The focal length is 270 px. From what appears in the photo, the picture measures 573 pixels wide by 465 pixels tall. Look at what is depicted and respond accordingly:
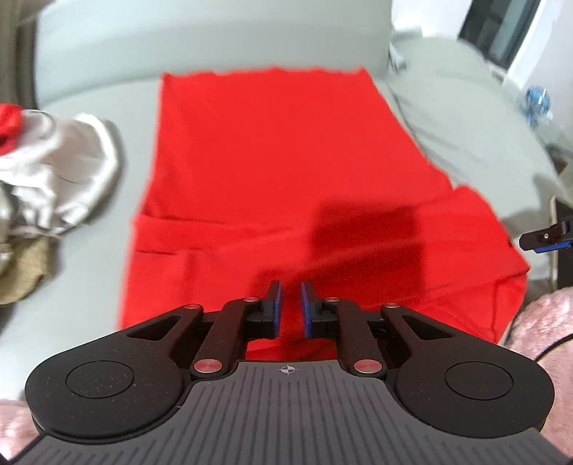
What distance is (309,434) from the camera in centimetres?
4.0

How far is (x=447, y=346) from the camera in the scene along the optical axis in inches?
2.47

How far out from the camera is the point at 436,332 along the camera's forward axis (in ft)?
0.24

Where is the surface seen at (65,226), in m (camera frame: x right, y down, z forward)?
(-0.222, -0.004, 0.205)

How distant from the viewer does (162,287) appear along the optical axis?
0.17 metres

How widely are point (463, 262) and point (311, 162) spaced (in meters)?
0.20

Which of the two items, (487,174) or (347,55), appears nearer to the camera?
(487,174)

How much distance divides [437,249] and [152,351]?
0.24m

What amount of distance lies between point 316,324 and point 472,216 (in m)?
0.25

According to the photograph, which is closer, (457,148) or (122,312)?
(122,312)

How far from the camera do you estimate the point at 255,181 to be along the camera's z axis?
0.917 feet

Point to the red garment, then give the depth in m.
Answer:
(278, 172), 0.292 m

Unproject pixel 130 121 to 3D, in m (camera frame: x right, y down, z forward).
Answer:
(-0.239, -0.168, 0.339)

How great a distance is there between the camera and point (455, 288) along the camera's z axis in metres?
0.20

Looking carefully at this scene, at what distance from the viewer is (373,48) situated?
1.563ft

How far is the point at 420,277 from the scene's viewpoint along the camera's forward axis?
20.4cm

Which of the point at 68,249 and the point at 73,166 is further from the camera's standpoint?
the point at 73,166

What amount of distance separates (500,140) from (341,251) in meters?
0.38
